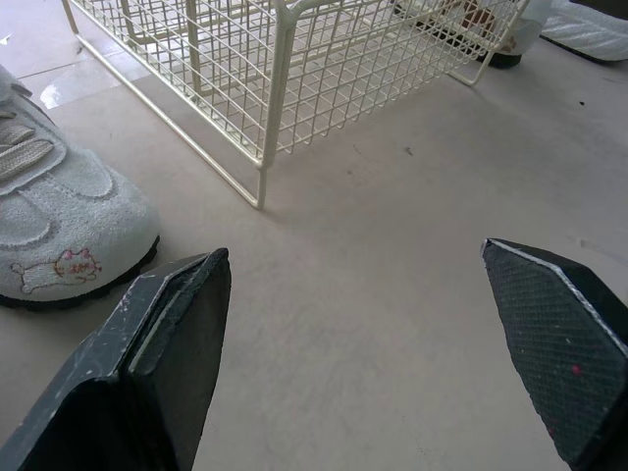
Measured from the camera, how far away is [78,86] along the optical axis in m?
0.251

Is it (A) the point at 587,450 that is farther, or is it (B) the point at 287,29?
(B) the point at 287,29

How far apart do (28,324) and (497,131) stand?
12.74 inches

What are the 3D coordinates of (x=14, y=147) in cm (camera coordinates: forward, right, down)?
(15.7, -12.6, -3.5)

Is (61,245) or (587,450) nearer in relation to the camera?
(587,450)

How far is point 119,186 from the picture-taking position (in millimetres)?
176

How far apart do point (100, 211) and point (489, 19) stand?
346 millimetres

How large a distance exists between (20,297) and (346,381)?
0.141m

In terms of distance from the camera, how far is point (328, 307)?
0.187 metres

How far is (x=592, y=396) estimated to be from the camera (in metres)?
0.062

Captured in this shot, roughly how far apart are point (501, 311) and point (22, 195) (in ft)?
0.583

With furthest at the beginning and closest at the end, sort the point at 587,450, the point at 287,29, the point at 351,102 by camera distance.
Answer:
the point at 351,102 > the point at 287,29 > the point at 587,450

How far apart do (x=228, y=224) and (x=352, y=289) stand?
75 mm

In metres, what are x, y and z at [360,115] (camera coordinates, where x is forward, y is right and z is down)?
(0.285, 0.031, -0.088)

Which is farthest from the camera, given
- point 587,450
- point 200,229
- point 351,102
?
point 351,102

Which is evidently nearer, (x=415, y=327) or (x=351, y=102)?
(x=415, y=327)

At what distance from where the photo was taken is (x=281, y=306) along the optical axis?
0.600 ft

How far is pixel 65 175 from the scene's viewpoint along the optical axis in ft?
0.531

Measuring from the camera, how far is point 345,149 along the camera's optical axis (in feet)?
0.850

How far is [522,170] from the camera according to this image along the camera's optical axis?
0.914 feet

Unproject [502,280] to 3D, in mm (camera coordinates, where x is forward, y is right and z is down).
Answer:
(91, 44, 11)

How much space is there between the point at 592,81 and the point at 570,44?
0.065 meters

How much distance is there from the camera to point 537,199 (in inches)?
10.25
